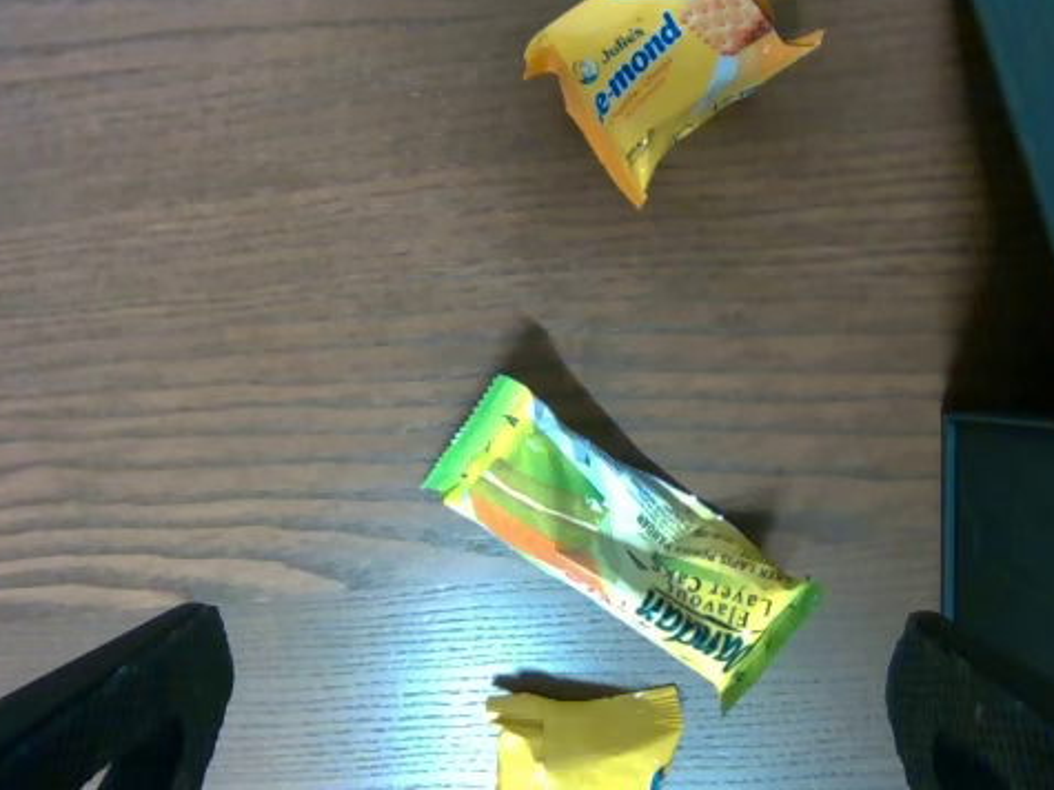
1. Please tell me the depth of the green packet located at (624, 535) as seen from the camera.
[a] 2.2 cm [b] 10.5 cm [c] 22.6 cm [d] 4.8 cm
c
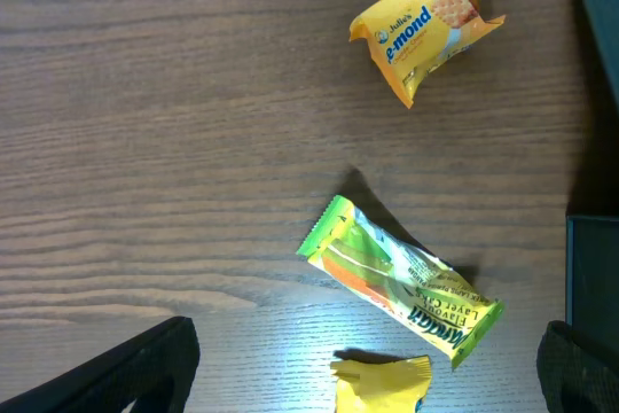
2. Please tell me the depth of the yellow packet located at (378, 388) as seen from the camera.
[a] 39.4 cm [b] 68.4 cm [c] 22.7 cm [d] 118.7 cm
c
